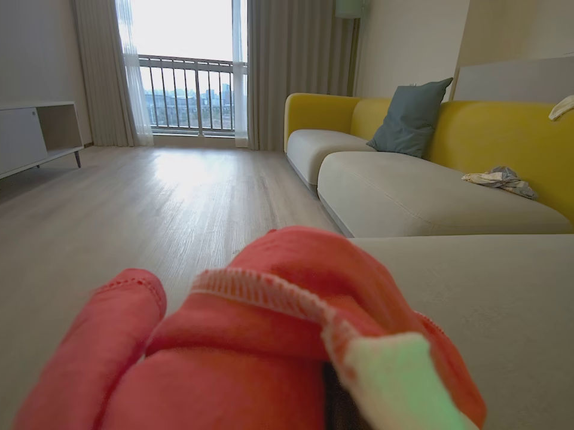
the point at (x=477, y=61) vs the grey cushion located at (x=412, y=116) nearer - the grey cushion located at (x=412, y=116)
the point at (x=464, y=170) distance from lens - 4 ft
the point at (x=9, y=288) depth estimate - 3 ft
sensor-to-point at (x=539, y=165) distance - 3 ft
the point at (x=188, y=102) camera range - 12 ft
point-to-point distance the point at (x=478, y=366)–the grey cushion located at (x=412, y=116) - 5 ft
